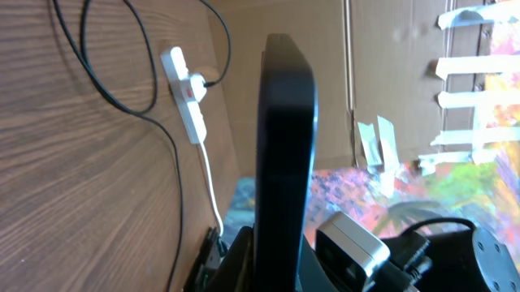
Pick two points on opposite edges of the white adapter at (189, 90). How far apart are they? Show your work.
Real size ≈ 20.4 cm
Edges: (175, 47), (205, 137)
Size in pixels = sqrt((205 - 175)^2 + (137 - 47)^2) = 95 px
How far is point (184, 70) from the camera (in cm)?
54.5
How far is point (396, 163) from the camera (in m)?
0.974
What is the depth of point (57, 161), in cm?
26.1
